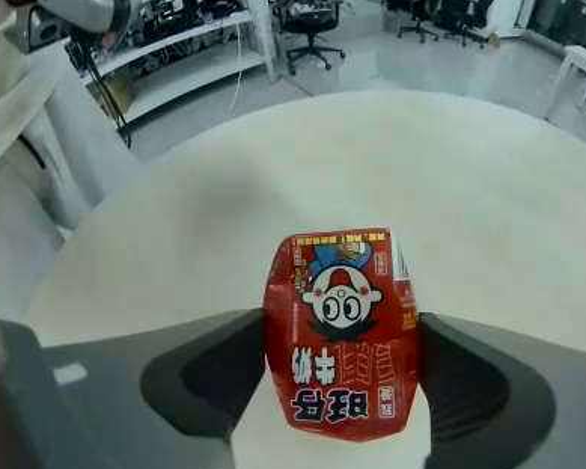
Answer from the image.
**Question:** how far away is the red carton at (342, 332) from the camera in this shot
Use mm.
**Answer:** 74 millimeters.

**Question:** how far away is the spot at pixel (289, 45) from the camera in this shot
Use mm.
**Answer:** 2198 millimeters.

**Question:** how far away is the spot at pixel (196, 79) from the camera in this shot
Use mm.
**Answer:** 1857 millimeters.

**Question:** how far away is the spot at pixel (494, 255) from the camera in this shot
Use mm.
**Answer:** 138 millimeters.

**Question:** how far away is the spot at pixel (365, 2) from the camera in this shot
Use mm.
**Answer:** 3274 millimeters.

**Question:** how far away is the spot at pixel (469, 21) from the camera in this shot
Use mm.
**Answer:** 1901 millimeters.

